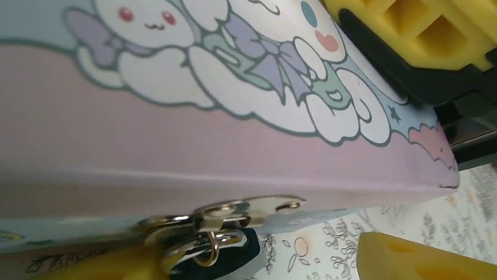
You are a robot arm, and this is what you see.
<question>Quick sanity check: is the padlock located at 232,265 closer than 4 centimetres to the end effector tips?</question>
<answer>yes</answer>
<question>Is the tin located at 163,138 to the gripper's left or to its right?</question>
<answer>left</answer>
